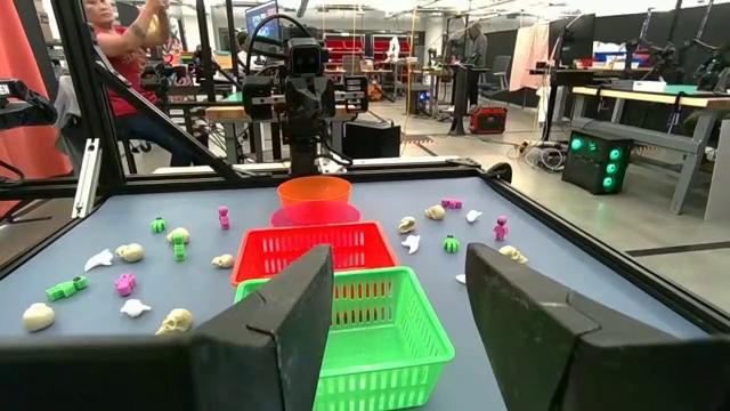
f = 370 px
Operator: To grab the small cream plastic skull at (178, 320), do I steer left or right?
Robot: Left
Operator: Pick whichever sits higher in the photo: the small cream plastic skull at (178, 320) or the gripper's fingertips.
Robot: The gripper's fingertips
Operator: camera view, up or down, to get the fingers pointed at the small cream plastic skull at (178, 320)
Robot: Down
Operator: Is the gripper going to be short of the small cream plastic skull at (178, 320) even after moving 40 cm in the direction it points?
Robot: Nope
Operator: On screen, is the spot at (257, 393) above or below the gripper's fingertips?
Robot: Below
